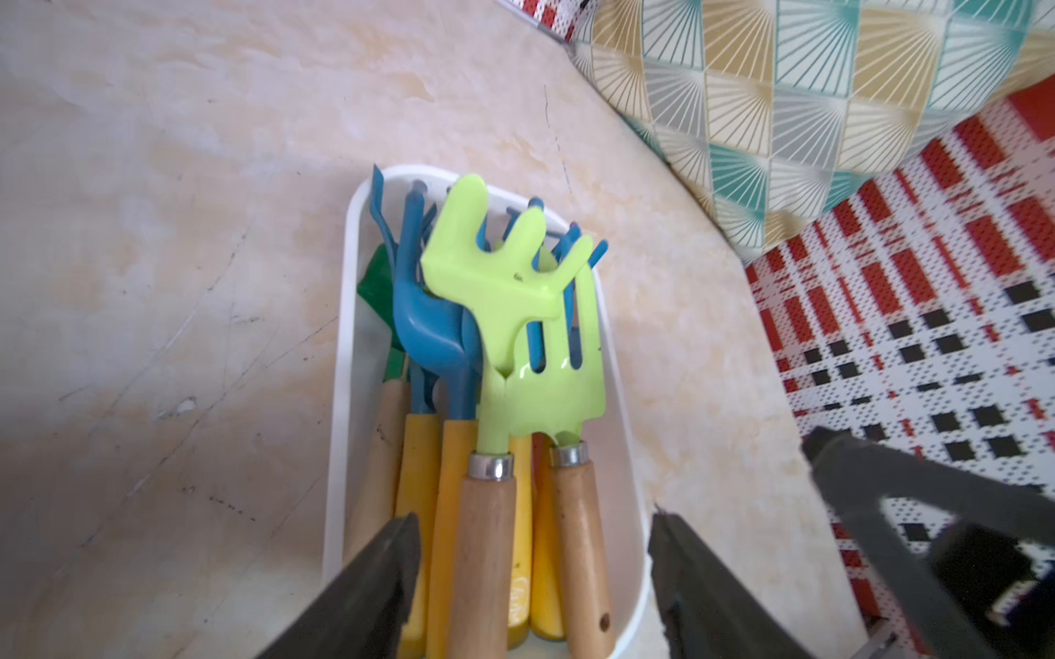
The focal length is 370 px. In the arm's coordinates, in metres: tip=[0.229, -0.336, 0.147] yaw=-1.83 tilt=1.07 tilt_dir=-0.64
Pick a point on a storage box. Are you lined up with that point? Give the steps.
Storage box: pixel (349, 319)
Going straight down, the gripper lands at: (386, 533)
Error right in the picture ≈ -0.047 m
Error up in the picture ≈ 0.076 m
Picture right, in the arm's axes = (cos(yaw), sin(yaw)) = (cos(-1.83), sin(-1.83)) = (-0.256, -0.967)
Picture up, in the arm's axes = (-sin(yaw), cos(yaw)) = (0.967, -0.256)
Move = error right * picture right + error up * picture up = -0.047 * (-0.256, -0.967) + 0.076 * (0.967, -0.256) = (0.086, 0.026) m
Goal = tip + move = (0.229, -0.336) + (0.086, 0.026) = (0.315, -0.310) m
Distance to move = sqrt(0.086^2 + 0.026^2) = 0.090 m
Lined up (within 0.02 m)? 0.090 >= 0.02, so no
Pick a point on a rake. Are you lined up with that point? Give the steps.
Rake: pixel (484, 269)
Going straight down, the gripper lands at: (386, 533)
Error right in the picture ≈ -0.003 m
Error up in the picture ≈ 0.094 m
Picture right, in the arm's axes = (cos(yaw), sin(yaw)) = (cos(-1.83), sin(-1.83)) = (-0.256, -0.967)
Picture up, in the arm's axes = (-sin(yaw), cos(yaw)) = (0.967, -0.256)
Move = error right * picture right + error up * picture up = -0.003 * (-0.256, -0.967) + 0.094 * (0.967, -0.256) = (0.092, -0.021) m
Goal = tip + move = (0.229, -0.336) + (0.092, -0.021) = (0.321, -0.357) m
Distance to move = sqrt(0.092^2 + (-0.021)^2) = 0.094 m
Lined up (within 0.02 m)? 0.094 >= 0.02, so no
